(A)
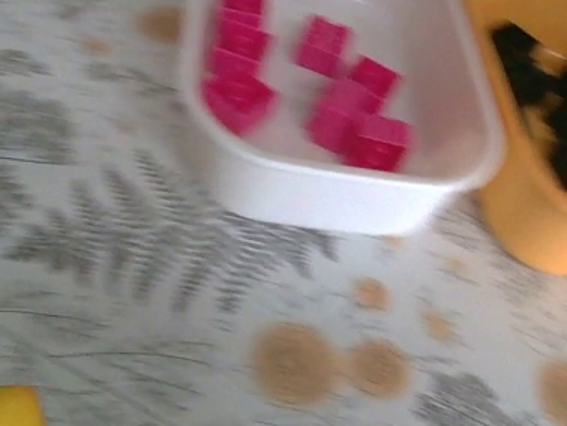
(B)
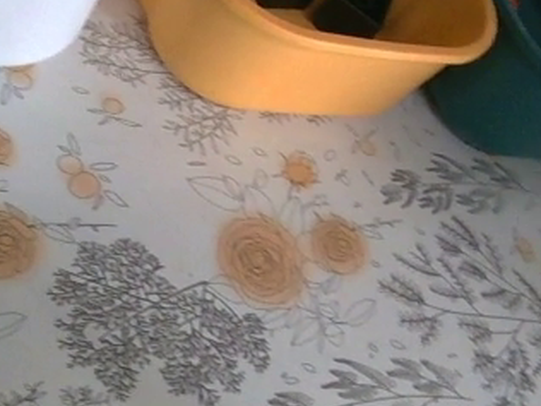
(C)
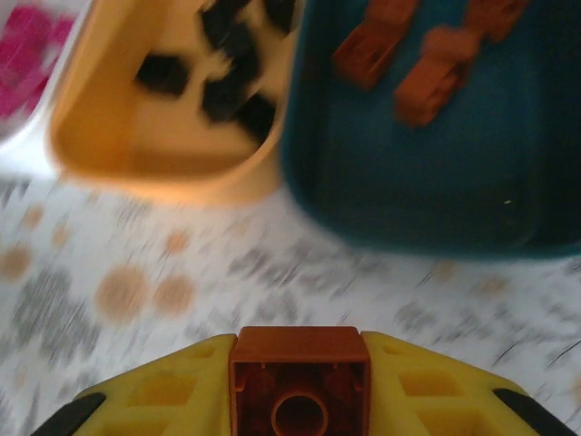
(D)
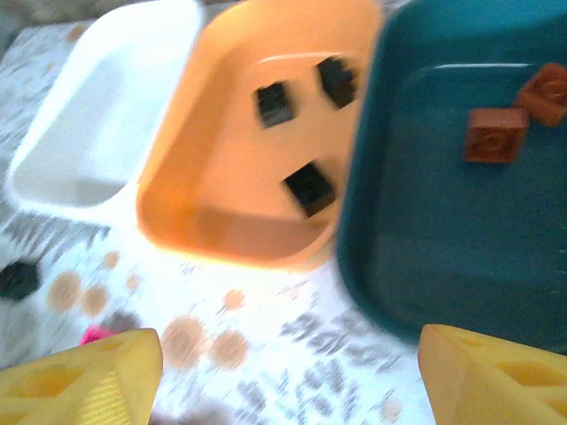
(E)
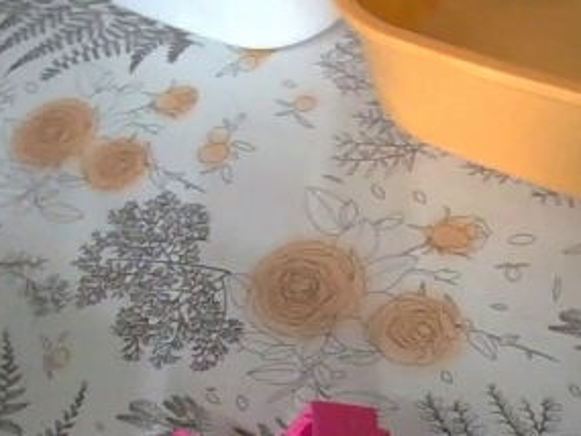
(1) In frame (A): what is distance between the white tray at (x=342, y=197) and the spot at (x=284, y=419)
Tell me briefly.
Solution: Roughly 10.3 centimetres.
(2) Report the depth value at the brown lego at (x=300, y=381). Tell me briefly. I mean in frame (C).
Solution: It's roughly 7.9 centimetres from the lens.
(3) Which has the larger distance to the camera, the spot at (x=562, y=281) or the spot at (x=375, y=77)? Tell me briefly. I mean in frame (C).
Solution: That would be the spot at (x=375, y=77).
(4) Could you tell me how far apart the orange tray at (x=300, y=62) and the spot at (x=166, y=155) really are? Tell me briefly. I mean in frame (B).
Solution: My estimate is 6.5 centimetres.
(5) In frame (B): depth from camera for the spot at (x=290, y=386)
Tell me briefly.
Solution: That's 25.4 centimetres.
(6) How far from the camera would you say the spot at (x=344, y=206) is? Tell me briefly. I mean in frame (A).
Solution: Somewhere near 28.5 centimetres.
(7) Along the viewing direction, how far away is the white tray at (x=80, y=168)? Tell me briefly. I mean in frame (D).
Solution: Roughly 38.5 centimetres from the viewpoint.
